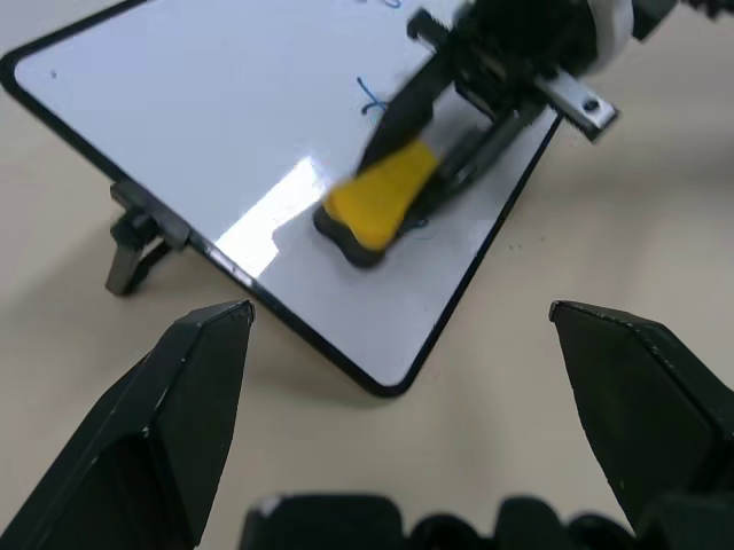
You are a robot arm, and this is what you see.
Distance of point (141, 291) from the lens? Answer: Roughly 24.5 cm.
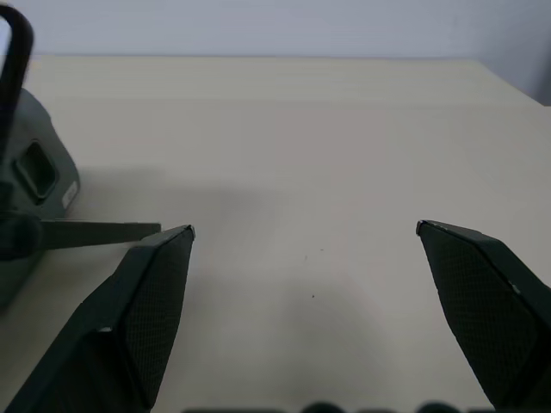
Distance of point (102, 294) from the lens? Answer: Roughly 6.4 cm.
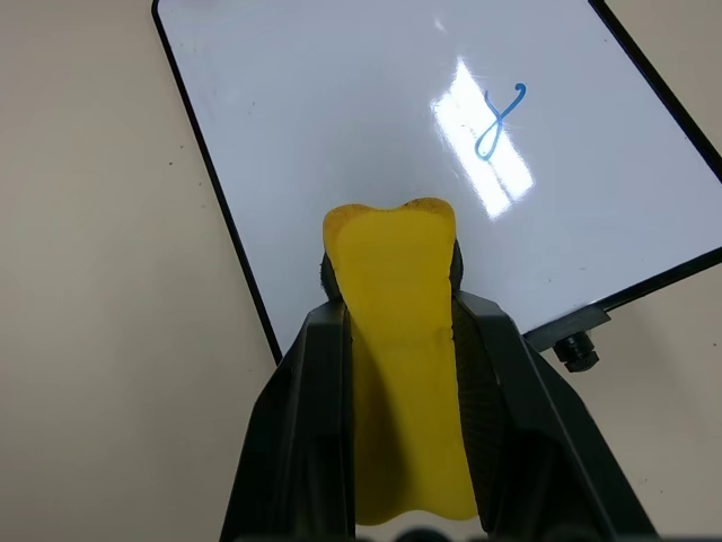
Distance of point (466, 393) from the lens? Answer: Roughly 8.3 cm.
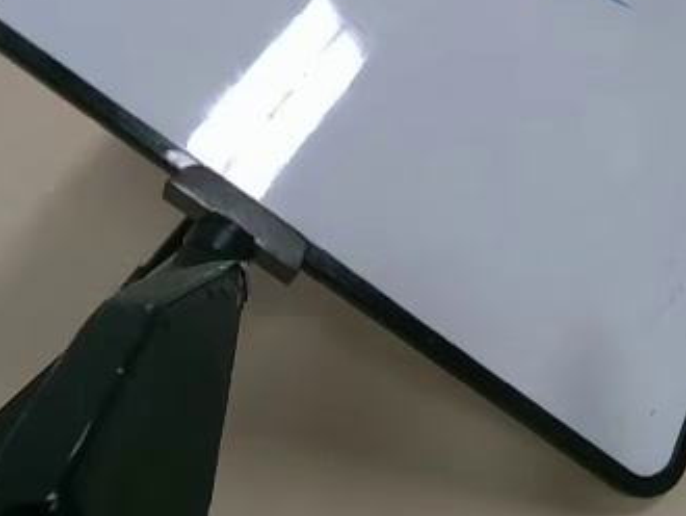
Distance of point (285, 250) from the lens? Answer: Roughly 17.5 cm.
